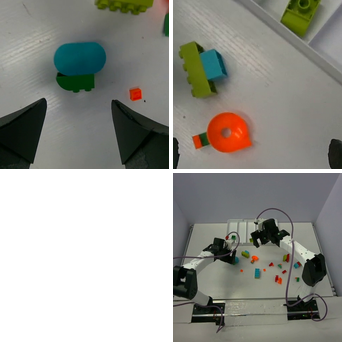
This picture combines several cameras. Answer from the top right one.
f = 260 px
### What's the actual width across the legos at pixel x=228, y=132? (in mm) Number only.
50

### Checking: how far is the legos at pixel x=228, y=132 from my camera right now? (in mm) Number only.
320

